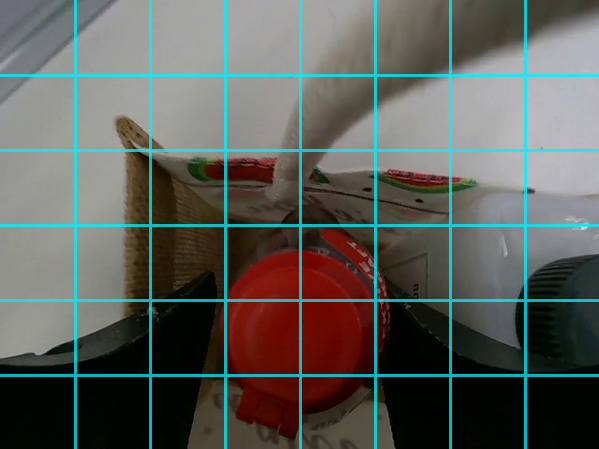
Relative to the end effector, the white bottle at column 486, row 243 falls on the right.
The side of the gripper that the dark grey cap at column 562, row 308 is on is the right.
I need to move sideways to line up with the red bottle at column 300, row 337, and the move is 4 mm to the right.
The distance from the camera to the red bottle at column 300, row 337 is 85 mm.
